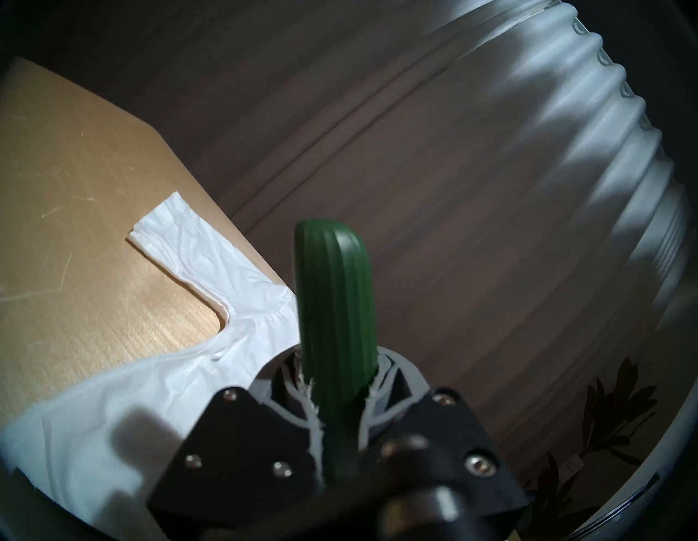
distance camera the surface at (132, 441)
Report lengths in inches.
Roughly 3.7 inches.
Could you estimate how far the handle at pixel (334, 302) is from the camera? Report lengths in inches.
About 3.5 inches.
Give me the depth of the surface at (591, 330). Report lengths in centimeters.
The depth is 107.7 centimeters.
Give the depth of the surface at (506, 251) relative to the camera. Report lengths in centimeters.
106.3 centimeters or so.
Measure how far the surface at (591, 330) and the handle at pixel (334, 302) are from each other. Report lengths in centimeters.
Straight line: 157.5 centimeters.
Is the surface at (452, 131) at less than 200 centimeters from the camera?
yep
